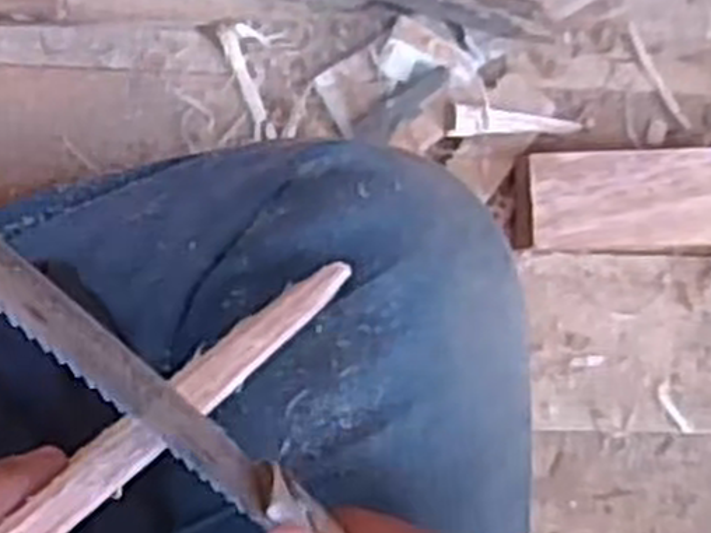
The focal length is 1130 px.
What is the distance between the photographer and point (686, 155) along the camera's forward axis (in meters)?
0.619

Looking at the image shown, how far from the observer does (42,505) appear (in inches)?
10.52

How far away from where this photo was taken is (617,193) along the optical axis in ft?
1.991

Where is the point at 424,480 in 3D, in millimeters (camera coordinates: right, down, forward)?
(20, 70, 381)

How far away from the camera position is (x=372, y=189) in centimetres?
38.9

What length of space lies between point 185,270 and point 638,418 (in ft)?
1.106

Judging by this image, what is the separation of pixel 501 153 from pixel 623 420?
15.3 cm

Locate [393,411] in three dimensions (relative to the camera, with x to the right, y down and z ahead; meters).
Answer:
(0.010, 0.047, 0.375)

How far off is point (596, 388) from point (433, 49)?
0.637 ft

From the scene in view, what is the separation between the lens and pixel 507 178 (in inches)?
24.21

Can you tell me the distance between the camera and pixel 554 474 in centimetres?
62.3

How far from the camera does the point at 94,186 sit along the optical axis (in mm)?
435

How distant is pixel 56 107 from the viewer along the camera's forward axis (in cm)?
54.3

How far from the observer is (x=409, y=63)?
0.593 m

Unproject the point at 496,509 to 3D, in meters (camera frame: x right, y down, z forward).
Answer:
(0.045, 0.084, 0.407)
